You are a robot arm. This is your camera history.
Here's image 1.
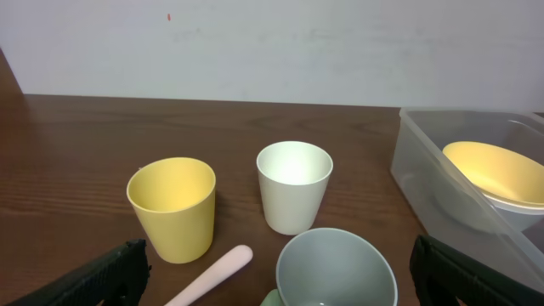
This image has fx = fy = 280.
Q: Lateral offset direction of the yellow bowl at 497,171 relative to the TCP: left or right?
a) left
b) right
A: b
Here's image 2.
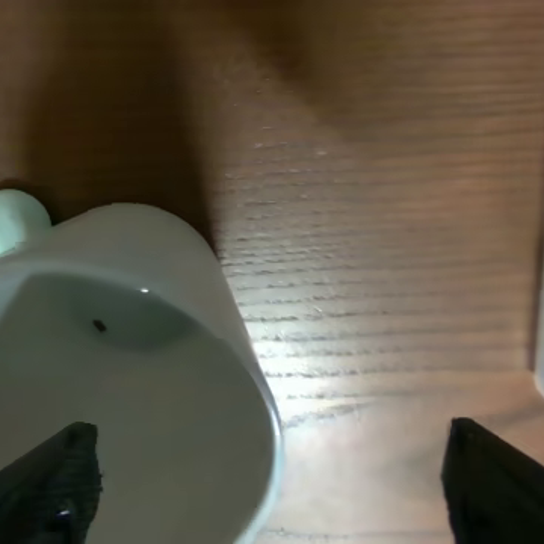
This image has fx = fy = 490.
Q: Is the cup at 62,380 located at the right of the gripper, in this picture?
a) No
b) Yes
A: a
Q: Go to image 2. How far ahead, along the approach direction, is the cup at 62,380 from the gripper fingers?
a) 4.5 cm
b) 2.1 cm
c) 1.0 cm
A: a
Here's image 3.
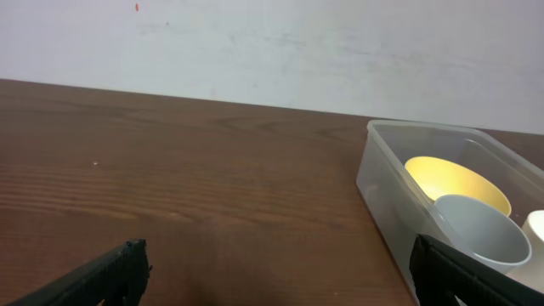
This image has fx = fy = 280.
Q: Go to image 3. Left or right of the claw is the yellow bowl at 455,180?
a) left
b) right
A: b
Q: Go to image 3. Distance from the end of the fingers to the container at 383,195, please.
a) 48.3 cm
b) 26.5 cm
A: b
